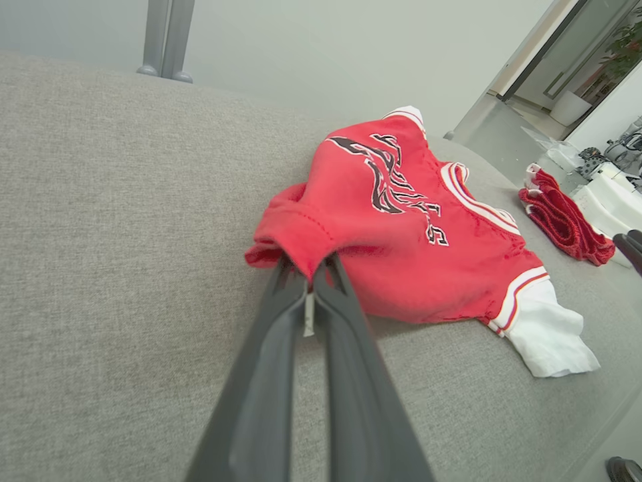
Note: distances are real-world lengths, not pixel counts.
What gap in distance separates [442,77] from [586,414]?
932mm

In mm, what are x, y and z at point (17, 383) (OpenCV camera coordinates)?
(-126, 60, 124)

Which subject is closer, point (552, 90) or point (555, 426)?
point (555, 426)

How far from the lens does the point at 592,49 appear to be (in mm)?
3886

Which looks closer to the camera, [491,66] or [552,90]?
[491,66]

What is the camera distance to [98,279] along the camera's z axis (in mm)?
164

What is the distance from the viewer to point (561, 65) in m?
4.046

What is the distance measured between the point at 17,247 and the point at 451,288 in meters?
0.282

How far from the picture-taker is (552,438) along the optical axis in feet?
0.846

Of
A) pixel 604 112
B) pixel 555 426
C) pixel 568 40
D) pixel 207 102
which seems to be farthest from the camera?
pixel 568 40

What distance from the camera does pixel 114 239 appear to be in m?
0.181

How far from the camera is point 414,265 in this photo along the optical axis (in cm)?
26.2

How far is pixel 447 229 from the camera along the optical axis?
13.70 inches

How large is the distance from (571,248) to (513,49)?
837 mm

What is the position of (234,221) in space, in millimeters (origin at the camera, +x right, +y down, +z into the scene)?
(-62, -14, 230)

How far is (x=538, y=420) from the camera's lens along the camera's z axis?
26.1 centimetres

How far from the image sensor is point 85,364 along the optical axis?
5.51 inches

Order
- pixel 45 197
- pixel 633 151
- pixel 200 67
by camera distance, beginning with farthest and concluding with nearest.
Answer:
pixel 633 151
pixel 200 67
pixel 45 197

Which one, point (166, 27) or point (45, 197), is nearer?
point (45, 197)

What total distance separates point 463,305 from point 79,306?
26.6cm

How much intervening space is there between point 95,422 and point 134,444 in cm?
1.9

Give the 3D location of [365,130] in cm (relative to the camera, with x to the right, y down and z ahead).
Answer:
(4.8, -11.9, 35.1)

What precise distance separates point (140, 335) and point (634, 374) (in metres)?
0.511
